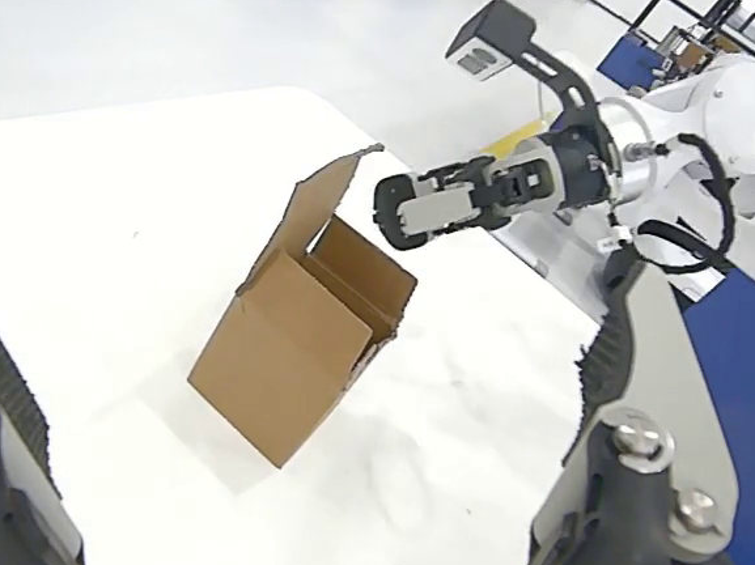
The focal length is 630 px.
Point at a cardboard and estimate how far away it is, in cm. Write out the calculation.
Pixel: (261, 372)
Opposite edges: (254, 263), (389, 339)
Apparent size = sqrt((389 - 254)^2 + (339 - 263)^2) = 155 px
Real size ≈ 8.5 cm
Distance = focal length * real size / apparent size = 630 * 8.5 / 155 = 34.5 cm
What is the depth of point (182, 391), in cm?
38.3
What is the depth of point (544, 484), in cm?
47.6
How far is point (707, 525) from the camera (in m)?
0.077
